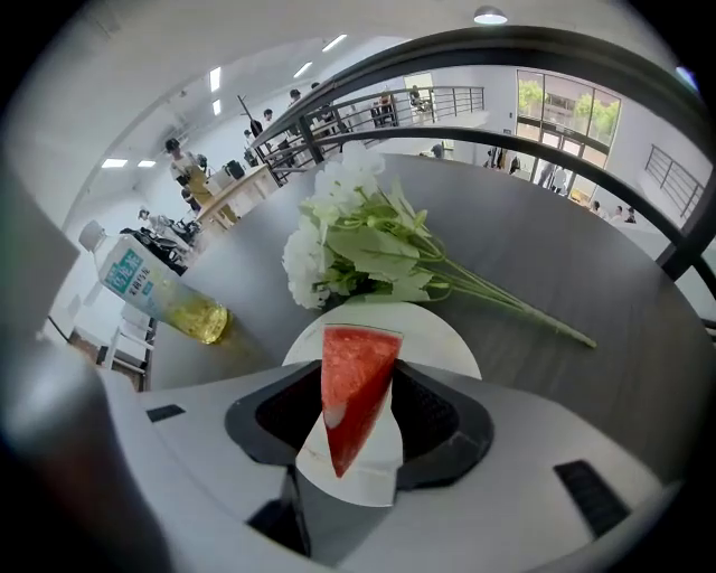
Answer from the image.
I'd like the distance from the camera to pixel (284, 196). Reply in plain English.
=> 400mm or so.
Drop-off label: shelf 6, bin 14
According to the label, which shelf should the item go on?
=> Shelf 6
Range to pixel (311, 143)? Reply in plain English.
=> Roughly 745mm from the viewpoint.
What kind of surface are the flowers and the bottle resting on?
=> A dark grey tabletop
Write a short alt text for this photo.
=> A gripper holds a slice of watermelon over a white plate, with white flowers and a bottle on the table.
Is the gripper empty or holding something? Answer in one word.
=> Holding
Tell me how far into the scene the white plate at pixel (448, 343) sits, measured from the camera. Reply in plain English.
=> Approximately 94mm.
